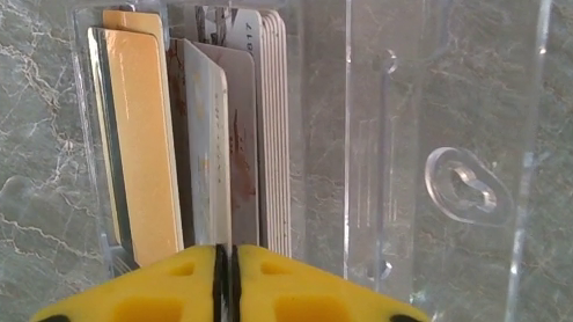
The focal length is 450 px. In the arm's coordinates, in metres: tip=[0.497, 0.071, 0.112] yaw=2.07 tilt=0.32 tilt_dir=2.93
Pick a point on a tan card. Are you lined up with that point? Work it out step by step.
Tan card: at (142, 133)
Spot straight below the gripper: (205, 203)
Gap right in the picture ≈ -0.016 m
Gap up in the picture ≈ 0.014 m
Picture right, in the arm's axes = (cos(yaw), sin(yaw)) = (cos(2.07), sin(2.07)) = (-0.479, 0.878)
Picture up, in the arm's axes = (-sin(yaw), cos(yaw)) = (-0.878, -0.479)
Move = gap right × picture right + gap up × picture up = -0.016 × (-0.479, 0.878) + 0.014 × (-0.878, -0.479) = (-0.005, -0.021) m
Target = tip + move = (0.497, 0.071) + (-0.005, -0.021) = (0.492, 0.050) m
Distance to move = √((-0.005)² + (-0.021)²) = 0.022 m
Lined up (within 0.02 m)? 0.022 ≥ 0.02, so no
